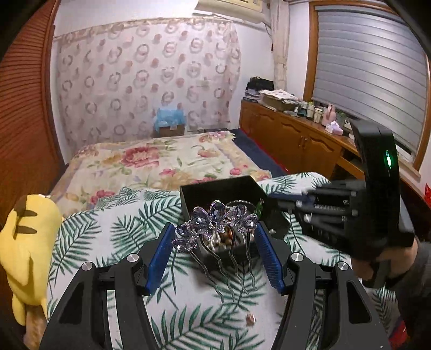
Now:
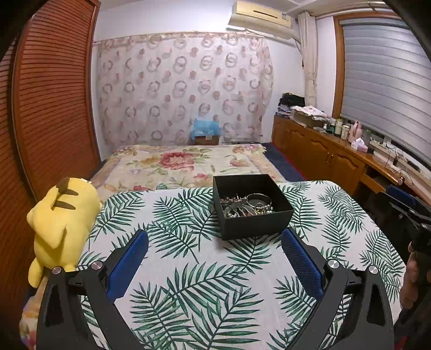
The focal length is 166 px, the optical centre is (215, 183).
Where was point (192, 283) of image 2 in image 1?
[176, 335]
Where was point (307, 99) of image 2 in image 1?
[276, 82]
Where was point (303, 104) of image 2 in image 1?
[272, 88]
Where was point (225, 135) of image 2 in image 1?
[190, 123]
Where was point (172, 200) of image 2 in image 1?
[133, 221]
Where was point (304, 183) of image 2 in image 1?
[289, 178]
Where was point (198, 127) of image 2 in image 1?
[161, 117]
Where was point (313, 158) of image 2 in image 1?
[285, 142]
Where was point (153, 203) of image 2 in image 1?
[111, 226]
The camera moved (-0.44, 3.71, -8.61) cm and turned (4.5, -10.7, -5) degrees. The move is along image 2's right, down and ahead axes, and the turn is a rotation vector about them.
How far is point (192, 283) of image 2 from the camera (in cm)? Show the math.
Same point in image 1: (176, 335)
Lens distortion: too large to triangulate
Estimated depth ≈ 20.6 cm
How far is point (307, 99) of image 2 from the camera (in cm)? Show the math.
Same point in image 1: (276, 82)
Lens distortion: too large to triangulate
Estimated depth ≈ 174.7 cm
